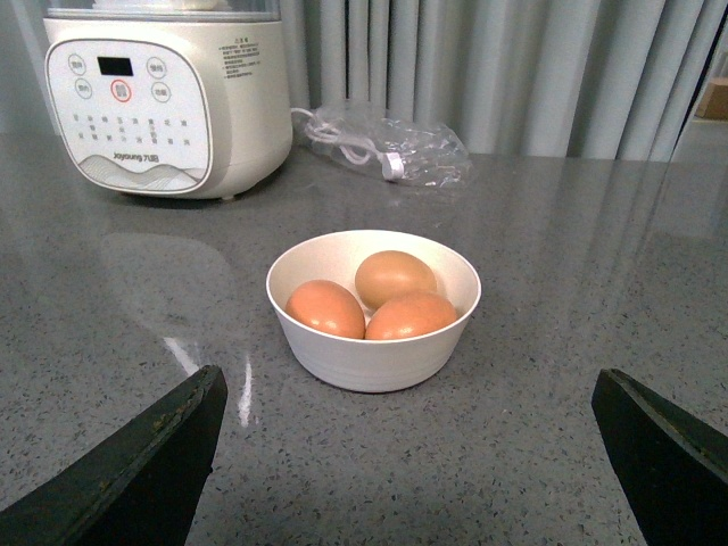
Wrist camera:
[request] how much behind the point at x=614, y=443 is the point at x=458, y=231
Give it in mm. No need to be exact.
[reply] 330 millimeters.
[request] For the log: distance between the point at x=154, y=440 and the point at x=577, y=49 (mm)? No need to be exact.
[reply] 677 millimeters.
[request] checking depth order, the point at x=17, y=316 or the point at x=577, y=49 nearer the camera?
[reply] The point at x=17, y=316.
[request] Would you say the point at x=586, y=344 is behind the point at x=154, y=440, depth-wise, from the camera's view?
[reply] Yep.
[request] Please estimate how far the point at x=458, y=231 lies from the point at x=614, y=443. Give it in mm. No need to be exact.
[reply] 341 millimeters.
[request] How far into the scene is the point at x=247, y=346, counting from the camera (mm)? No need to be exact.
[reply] 273 millimeters.
